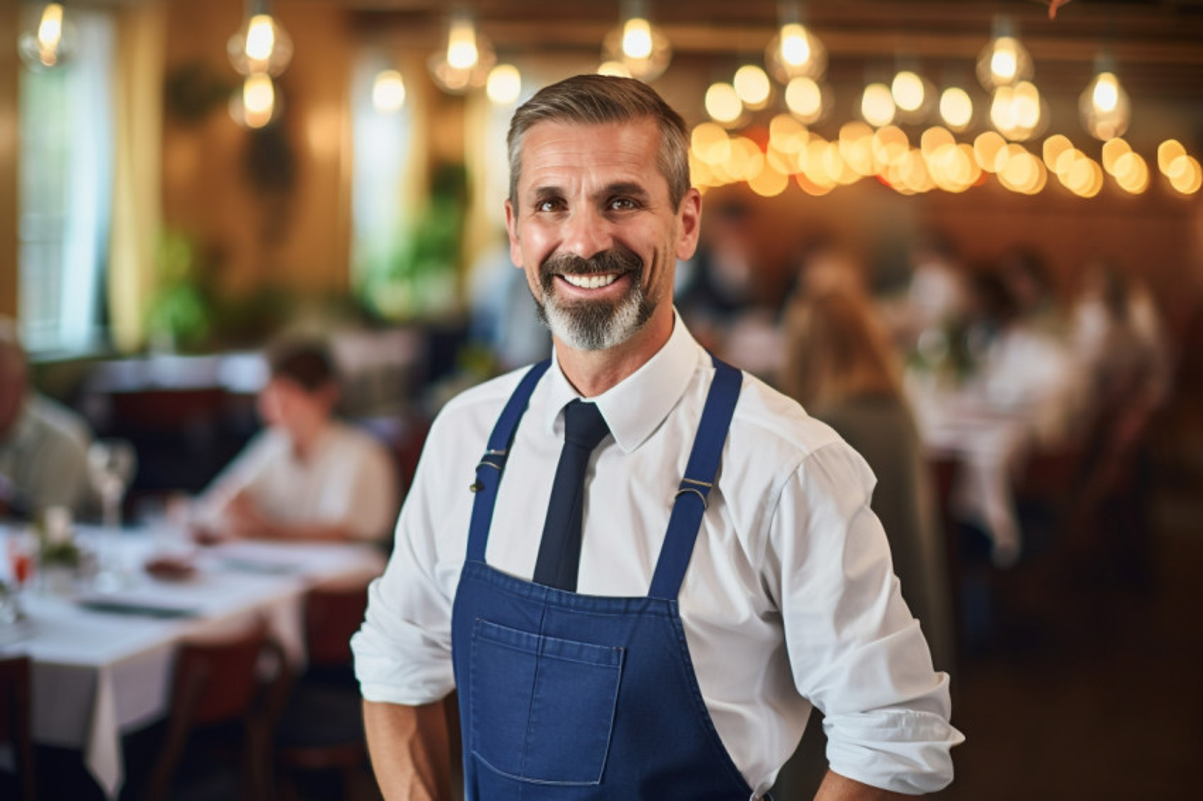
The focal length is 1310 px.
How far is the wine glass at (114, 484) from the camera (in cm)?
395.7
